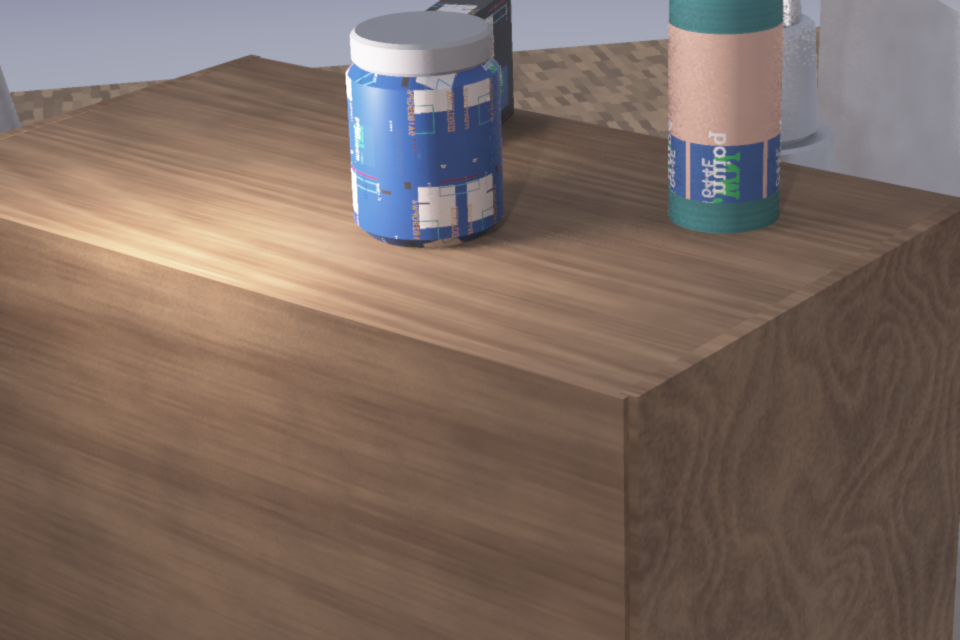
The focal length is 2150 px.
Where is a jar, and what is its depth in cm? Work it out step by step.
Pixel: (425, 128)
Opposite edges: (420, 11), (429, 247)
Span in pixels = √((429 − 420)² + (247 − 11)²) = 236 px
Real span ≈ 11.2 cm
Depth = focal length × real span ÷ span in pixels = 2150 × 11.2 ÷ 236 = 102.0 cm
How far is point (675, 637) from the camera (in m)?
0.900
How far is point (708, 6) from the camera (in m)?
0.967
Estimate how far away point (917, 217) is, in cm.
101.8
